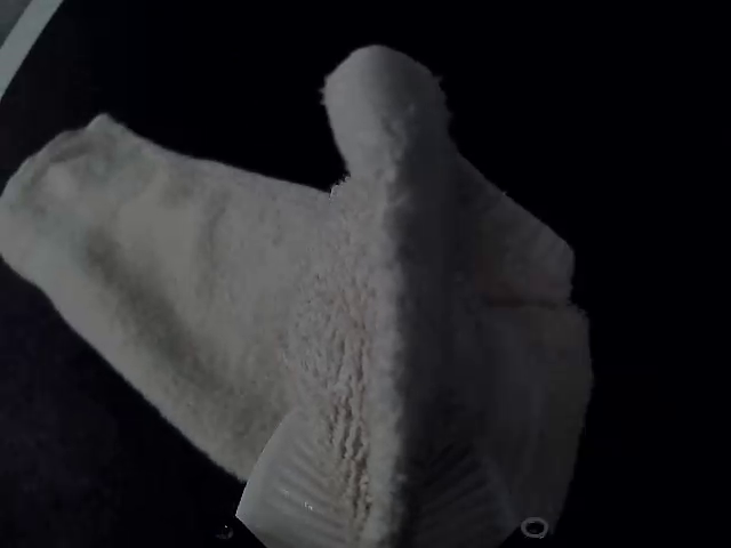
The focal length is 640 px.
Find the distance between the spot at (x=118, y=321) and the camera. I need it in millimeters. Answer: Around 243 millimetres.
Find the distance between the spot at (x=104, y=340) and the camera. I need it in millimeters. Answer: Around 245 millimetres.
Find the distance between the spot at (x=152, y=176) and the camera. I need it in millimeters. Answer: Around 274 millimetres.
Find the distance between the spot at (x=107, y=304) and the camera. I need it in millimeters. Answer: Around 247 millimetres.
